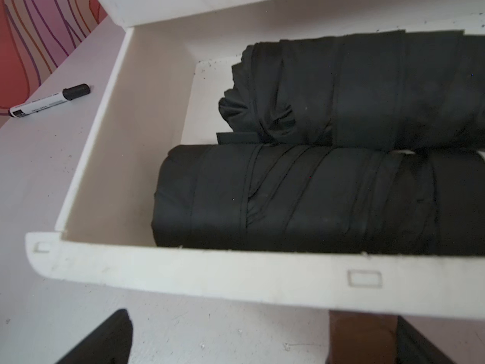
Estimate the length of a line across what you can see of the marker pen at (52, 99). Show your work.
Physical size ≈ 14.1 cm
Edge pixels: (9, 114), (89, 87)
Apparent size = sqrt((89 - 9)^2 + (114 - 87)^2) = 84 px
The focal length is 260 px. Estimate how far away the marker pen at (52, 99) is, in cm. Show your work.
Distance from the camera = focal length * physical size / apparent size = 260 * 14.1 / 84 = 43.6 cm
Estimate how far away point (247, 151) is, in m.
0.138
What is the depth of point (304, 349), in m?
0.191
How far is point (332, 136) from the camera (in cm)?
13.5
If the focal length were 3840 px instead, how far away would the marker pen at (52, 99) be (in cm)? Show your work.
Distance from the camera = focal length * physical size / apparent size = 3840 * 14.1 / 84 = 644.6 cm
